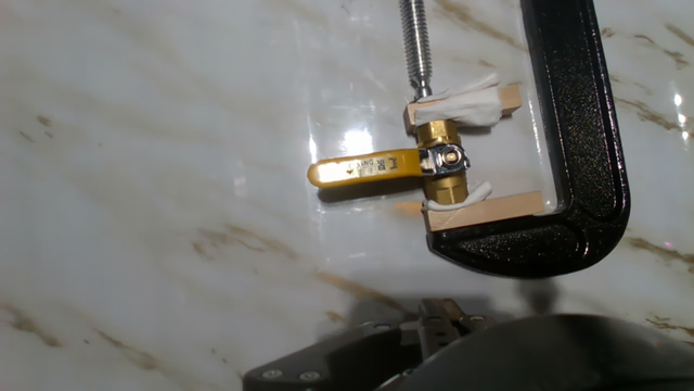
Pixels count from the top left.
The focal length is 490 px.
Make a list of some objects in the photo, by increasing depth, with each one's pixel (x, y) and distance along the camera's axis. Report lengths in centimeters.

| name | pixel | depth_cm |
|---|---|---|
| white tissue | [477, 103] | 32.1 |
| white tissue | [484, 190] | 32.2 |
| wooden block | [499, 209] | 32.4 |
| wooden block | [511, 99] | 32.8 |
| black C-clamp | [585, 148] | 33.4 |

